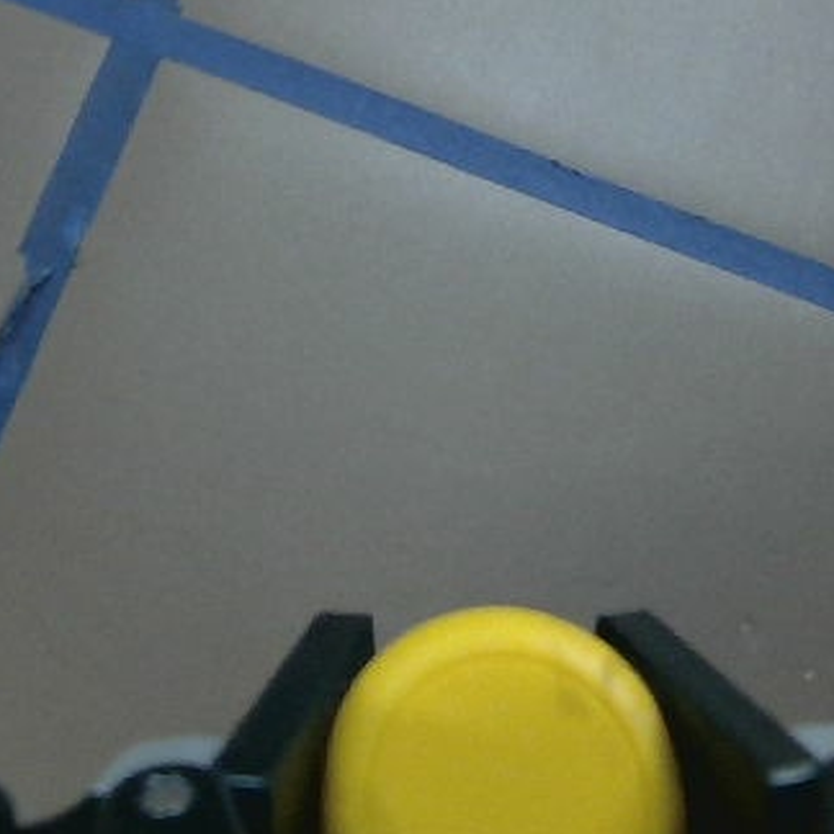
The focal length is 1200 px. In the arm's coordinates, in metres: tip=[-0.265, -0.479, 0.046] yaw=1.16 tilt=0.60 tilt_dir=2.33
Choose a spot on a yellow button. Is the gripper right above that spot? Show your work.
Yellow button: pixel (503, 737)
Going straight down, the gripper lands at: (394, 699)
Error right in the image ≈ -0.012 m (measured parallel to the ground, though from here the point appears right of the landing spot)
Error up in the image ≈ -0.010 m
Image right, in the arm's axes = (cos(yaw), sin(yaw)) = (cos(1.16), sin(1.16)) = (0.399, 0.917)
Image up, in the arm's axes = (-sin(yaw), cos(yaw)) = (-0.917, 0.399)
Move = error right · image right + error up · image up = -0.012 · (0.399, 0.917) + (-0.010) · (-0.917, 0.399) = (0.004, -0.015) m
Goal = tip + move = (-0.265, -0.479) + (0.004, -0.015) = (-0.261, -0.494) m
Distance to move = √(0.004² + (-0.015)²) = 0.016 m
Lined up (within 0.02 m)? 0.016 < 0.02, so yes
